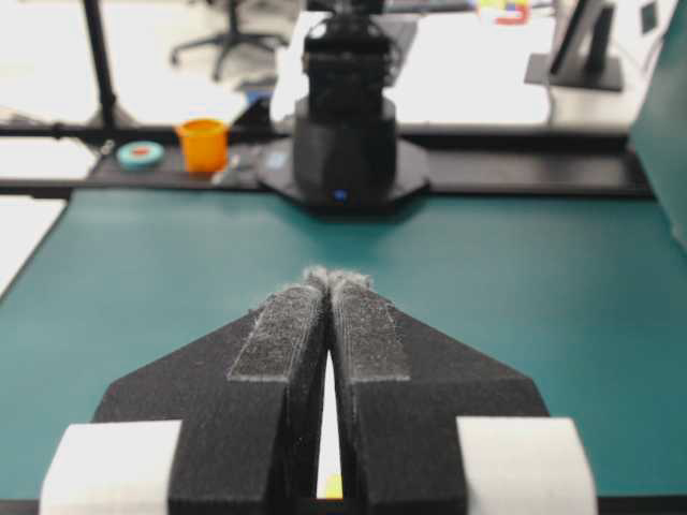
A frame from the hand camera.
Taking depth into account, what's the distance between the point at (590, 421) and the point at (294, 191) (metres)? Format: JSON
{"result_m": 0.413}
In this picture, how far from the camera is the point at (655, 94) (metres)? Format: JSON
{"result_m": 0.861}
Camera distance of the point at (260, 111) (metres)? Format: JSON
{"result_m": 1.017}
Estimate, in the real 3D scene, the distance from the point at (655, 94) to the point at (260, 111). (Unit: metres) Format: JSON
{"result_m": 0.529}
